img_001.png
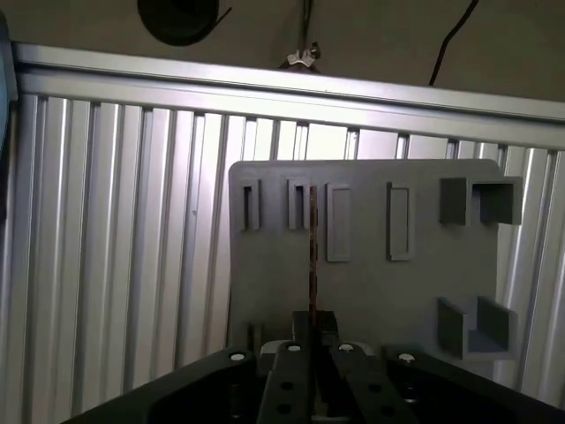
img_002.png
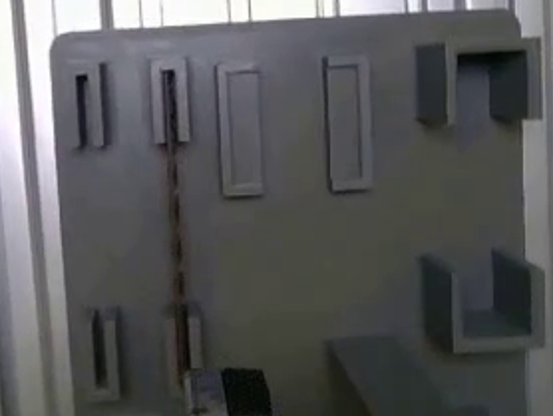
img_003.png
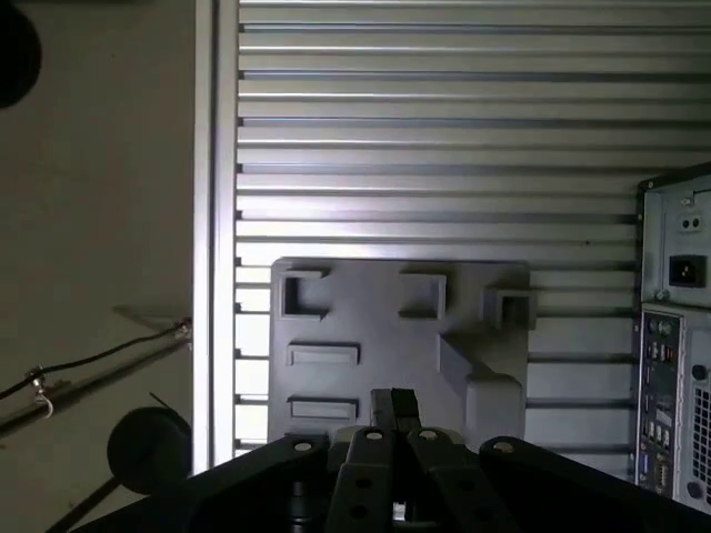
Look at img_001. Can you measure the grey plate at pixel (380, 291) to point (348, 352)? Roughly 0.160 metres.
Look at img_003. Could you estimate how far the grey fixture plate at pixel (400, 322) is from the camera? It's about 0.366 metres away.
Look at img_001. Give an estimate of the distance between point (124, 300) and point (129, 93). Around 0.160 metres.
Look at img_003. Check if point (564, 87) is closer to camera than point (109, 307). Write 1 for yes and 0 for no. 1
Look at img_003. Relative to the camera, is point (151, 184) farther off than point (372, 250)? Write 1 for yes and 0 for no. 1
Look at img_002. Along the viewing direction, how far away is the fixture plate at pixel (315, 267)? Its depth is about 0.361 metres.
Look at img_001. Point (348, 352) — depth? It's 0.118 metres away.
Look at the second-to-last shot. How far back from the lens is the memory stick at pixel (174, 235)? 0.348 metres, roughly.
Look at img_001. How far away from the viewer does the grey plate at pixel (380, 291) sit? Roughly 0.268 metres from the viewpoint.
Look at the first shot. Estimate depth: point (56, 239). Around 0.267 metres.
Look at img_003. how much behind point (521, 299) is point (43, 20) Approximately 0.823 metres.
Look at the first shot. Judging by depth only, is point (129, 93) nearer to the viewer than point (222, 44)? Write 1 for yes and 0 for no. 1
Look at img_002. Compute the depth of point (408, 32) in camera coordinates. Depth: 0.351 metres.
